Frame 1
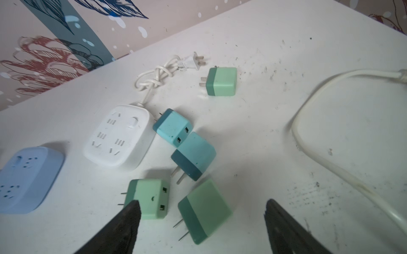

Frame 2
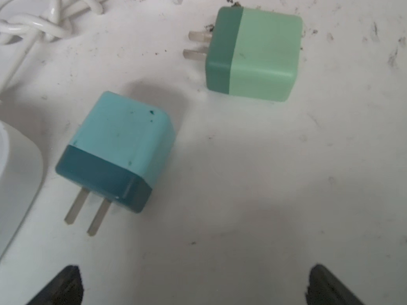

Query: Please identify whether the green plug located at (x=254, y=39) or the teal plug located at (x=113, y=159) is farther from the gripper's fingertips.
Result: the green plug
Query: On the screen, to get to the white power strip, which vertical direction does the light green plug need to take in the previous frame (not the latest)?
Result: up
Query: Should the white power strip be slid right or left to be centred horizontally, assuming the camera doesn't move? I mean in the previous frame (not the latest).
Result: right
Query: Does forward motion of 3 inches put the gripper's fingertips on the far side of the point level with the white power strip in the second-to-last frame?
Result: no
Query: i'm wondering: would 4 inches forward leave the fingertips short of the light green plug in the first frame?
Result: no
